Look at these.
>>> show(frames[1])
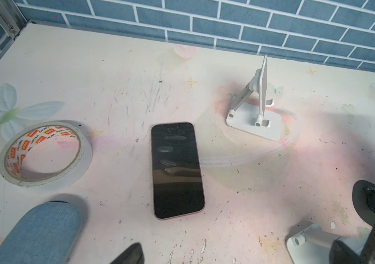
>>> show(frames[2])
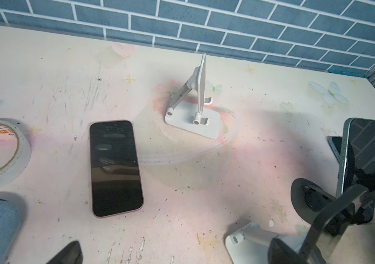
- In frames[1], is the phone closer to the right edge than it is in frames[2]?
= yes
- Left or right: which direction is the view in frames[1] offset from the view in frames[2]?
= left
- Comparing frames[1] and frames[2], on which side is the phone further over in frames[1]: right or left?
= right
